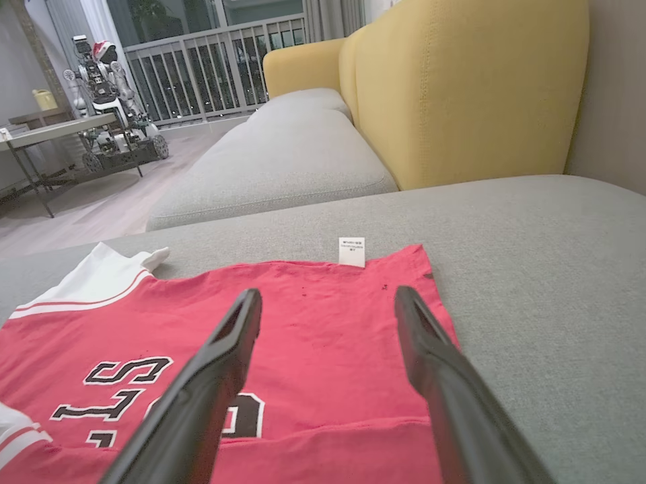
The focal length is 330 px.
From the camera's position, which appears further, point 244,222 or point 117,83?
point 117,83

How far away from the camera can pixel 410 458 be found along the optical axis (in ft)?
0.546

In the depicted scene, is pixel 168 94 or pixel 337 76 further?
pixel 168 94

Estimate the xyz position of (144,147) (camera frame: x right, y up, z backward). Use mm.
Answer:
(-1522, 804, -2836)

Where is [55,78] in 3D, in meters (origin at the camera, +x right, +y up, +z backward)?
(-2.423, 1.480, -2.942)

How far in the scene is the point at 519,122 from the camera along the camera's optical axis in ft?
1.911

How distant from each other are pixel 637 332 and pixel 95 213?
2.285 meters

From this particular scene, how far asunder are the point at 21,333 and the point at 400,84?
66.0 cm

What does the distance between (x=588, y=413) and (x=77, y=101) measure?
342.8 centimetres

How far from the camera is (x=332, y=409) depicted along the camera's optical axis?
0.681 ft

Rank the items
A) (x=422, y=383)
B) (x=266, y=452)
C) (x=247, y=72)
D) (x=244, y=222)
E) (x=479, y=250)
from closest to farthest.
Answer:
1. (x=422, y=383)
2. (x=266, y=452)
3. (x=479, y=250)
4. (x=244, y=222)
5. (x=247, y=72)

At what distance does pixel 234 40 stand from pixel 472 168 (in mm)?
3847

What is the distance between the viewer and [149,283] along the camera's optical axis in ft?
1.085

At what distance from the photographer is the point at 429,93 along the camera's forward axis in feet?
1.889

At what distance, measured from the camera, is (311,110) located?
4.997ft

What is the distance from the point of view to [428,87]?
571 millimetres

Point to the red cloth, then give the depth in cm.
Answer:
(309, 316), 27.2 cm

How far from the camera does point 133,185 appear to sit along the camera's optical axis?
234.5 cm
